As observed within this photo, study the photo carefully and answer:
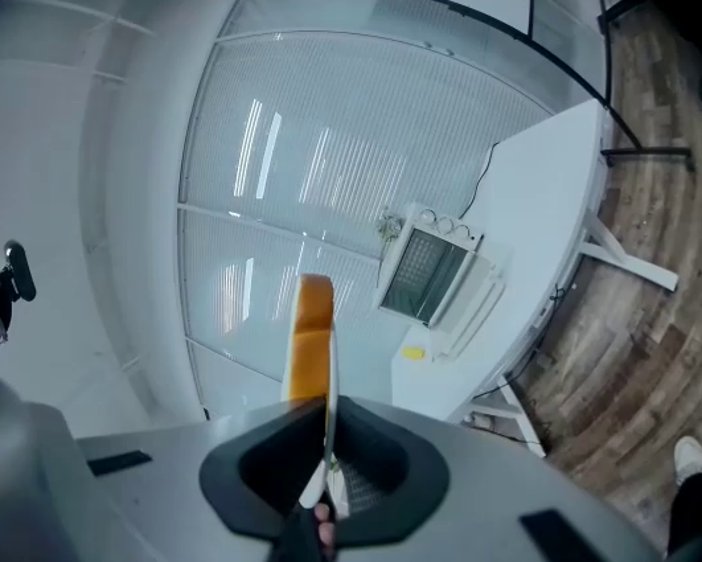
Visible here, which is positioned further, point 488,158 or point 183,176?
point 183,176

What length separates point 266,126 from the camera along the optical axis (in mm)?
755

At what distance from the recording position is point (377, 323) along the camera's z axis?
101.6 cm

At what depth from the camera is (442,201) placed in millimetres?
802

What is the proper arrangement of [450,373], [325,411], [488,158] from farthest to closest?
[488,158] > [450,373] > [325,411]

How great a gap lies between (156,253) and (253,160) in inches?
37.80

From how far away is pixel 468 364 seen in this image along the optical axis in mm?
452

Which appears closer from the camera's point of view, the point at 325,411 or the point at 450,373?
the point at 325,411

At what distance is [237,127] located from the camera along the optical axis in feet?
2.49

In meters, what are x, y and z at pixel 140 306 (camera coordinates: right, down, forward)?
(-1.819, 0.185, 1.186)

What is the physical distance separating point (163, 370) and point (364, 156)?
102.33 inches

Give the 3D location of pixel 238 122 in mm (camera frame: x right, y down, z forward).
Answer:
(-520, -791, 750)

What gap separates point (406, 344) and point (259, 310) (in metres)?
0.82

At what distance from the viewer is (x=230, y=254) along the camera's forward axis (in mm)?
976

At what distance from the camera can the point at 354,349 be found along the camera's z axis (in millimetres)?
1085

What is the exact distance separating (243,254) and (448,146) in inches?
42.71

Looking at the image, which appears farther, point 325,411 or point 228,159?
point 228,159

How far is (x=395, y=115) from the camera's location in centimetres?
70.6

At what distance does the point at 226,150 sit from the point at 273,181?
0.33 m

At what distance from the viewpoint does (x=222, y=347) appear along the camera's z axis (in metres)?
1.21

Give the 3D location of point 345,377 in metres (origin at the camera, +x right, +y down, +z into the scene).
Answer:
(-0.024, 0.601, 1.161)

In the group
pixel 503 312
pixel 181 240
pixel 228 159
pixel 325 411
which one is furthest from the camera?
pixel 181 240

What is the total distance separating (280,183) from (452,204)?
0.76m
